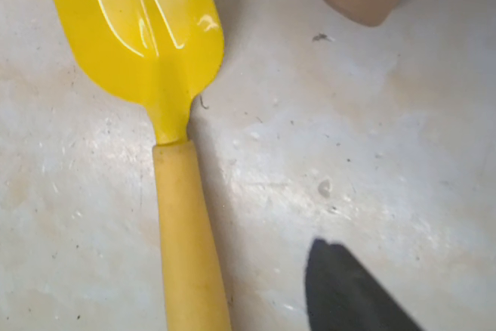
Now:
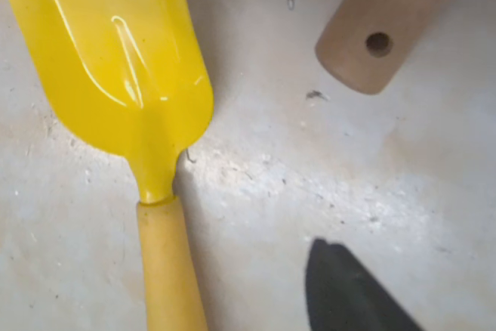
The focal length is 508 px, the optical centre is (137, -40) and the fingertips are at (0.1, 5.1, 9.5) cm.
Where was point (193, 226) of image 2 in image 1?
[206, 171]
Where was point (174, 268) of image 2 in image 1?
[188, 205]
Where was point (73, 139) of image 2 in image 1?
[95, 90]
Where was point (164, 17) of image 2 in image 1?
out of view
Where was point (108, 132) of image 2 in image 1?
[127, 81]
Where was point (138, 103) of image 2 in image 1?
[155, 53]
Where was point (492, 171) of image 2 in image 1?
[491, 103]
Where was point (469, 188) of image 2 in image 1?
[469, 120]
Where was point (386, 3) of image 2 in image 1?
out of view
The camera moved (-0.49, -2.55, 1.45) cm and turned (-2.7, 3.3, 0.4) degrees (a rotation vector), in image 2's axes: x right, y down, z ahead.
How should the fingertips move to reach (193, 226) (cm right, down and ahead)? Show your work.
Match in image 1: (206, 171)
Lens distortion: small
With the camera's turn undone = (206, 171) rotated by (2.7, -3.3, -0.4) degrees = (177, 142)
Shift in y = 142 - 226 = -84 px
Pixels from centre = 142 - (-40) = 182 px
Depth = (focal length × move down - pixels from centre × move ahead) / shift = (508 × (-2.55) - 182 × 1.45) / (-84) = (-1295.4 - 263.9) / (-84) = -1559.3 / (-84) = 18.6 cm
Right of the camera ≈ 2.0 cm
Down from the camera ≈ 9.1 cm
Offset = (right, down, depth) - fingertips = (2.0, 9.1, 18.6) - (0.1, 5.1, 9.5) = (1.9, 4.0, 9.1) cm
Is that point where the fingertips would close? no
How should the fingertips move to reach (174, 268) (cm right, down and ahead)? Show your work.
Match in image 1: (188, 205)
Lens distortion: small
With the camera's turn undone = (188, 205) rotated by (2.7, -3.3, -0.4) degrees = (159, 175)
Shift in y = 175 - 268 = -93 px
Pixels from centre = 175 - (-40) = 215 px
Depth = (focal length × move down - pixels from centre × move ahead) / shift = (508 × (-2.55) - 215 × 1.45) / (-93) = (-1295.4 - 311.75) / (-93) = -1607.15 / (-93) = 17.3 cm
Right of the camera ≈ 1.3 cm
Down from the camera ≈ 9.7 cm
Offset = (right, down, depth) - fingertips = (1.3, 9.7, 17.3) - (0.1, 5.1, 9.5) = (1.2, 4.6, 7.8) cm
Is that point where the fingertips would close? no
